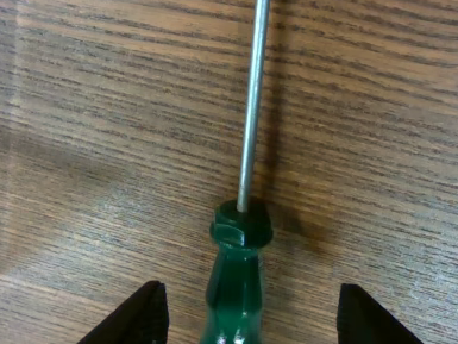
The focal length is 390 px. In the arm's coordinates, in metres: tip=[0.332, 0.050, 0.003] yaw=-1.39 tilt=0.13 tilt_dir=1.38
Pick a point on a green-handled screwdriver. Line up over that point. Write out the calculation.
Green-handled screwdriver: pixel (237, 292)
Going straight down, the gripper lands at: (255, 288)
Error right in the picture ~ -0.004 m
Error up in the picture ~ -0.001 m
Picture right, in the arm's axes = (cos(yaw), sin(yaw)) = (cos(-1.39), sin(-1.39)) = (0.180, -0.984)
Picture up, in the arm's axes = (-sin(yaw), cos(yaw)) = (0.984, 0.180)
Move = error right * picture right + error up * picture up = -0.004 * (0.180, -0.984) + (-0.001) * (0.984, 0.180) = (-0.002, 0.004) m
Goal = tip + move = (0.332, 0.050) + (-0.002, 0.004) = (0.330, 0.054) m
Distance to move = sqrt((-0.002)**2 + 0.004**2) = 0.004 m
Already lined up (within 0.02 m)? 0.004 < 0.02, so yes
